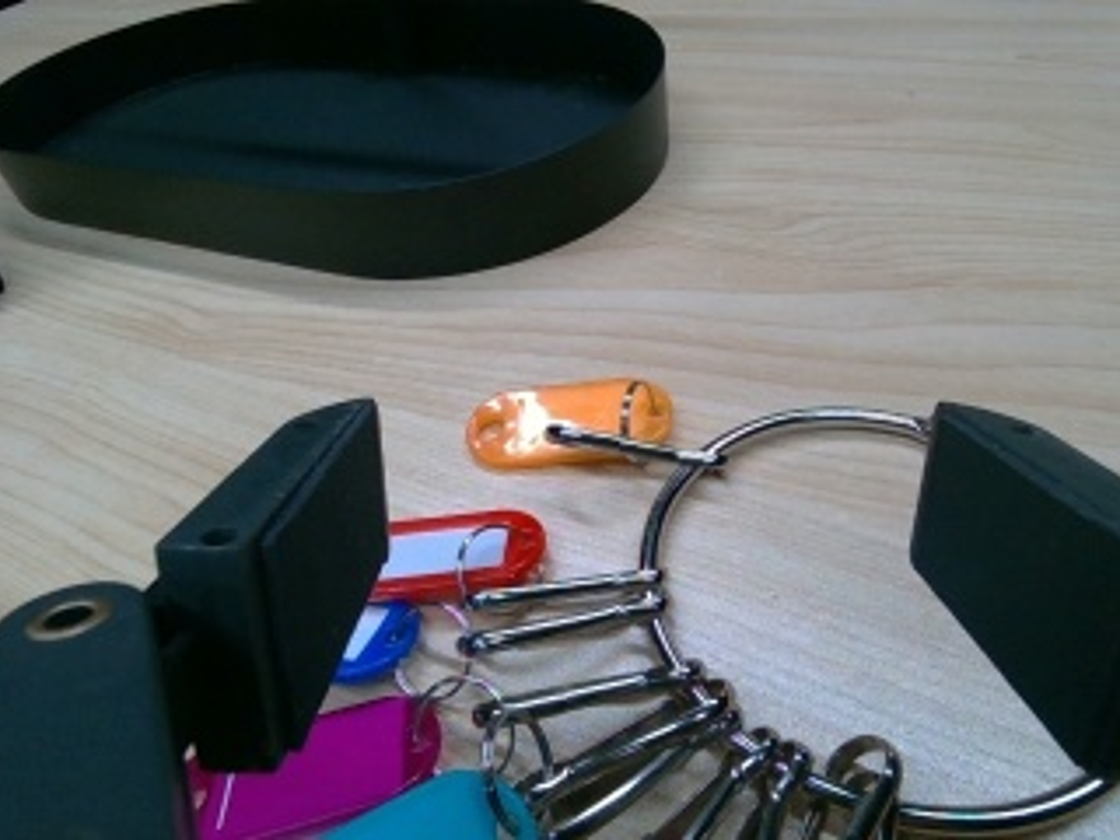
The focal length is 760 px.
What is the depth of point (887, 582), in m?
0.14
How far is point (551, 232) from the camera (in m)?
0.23
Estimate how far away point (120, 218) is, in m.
0.27
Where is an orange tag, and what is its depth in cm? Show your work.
Pixel: (617, 407)
Edge pixels: (466, 430), (668, 415)
Size in pixels = sqrt((668 - 466)^2 + (430 - 415)^2) = 203 px
Real size: about 4.7 cm
Distance from the camera = focal length * real size / size in pixels = 760 * 4.7 / 203 = 17.6 cm
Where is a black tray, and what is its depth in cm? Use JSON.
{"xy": [372, 138], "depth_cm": 30.7}
